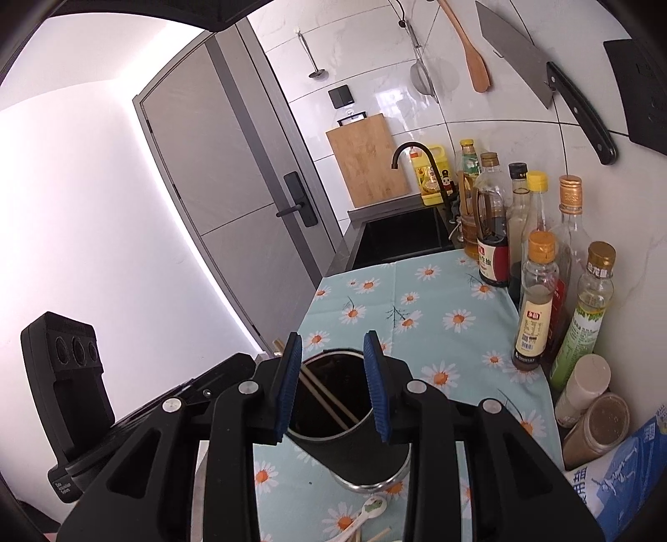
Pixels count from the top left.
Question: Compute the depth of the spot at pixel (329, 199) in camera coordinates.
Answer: 115 cm.

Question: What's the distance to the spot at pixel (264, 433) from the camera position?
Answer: 7 cm.

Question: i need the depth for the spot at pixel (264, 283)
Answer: 153 cm.

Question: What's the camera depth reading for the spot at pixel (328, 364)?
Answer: 25 cm.

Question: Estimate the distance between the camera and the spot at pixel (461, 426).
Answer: 6 cm.

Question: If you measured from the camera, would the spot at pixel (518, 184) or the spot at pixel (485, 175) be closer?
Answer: The spot at pixel (518, 184).

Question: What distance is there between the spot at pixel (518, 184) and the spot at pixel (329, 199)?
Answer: 93 cm.

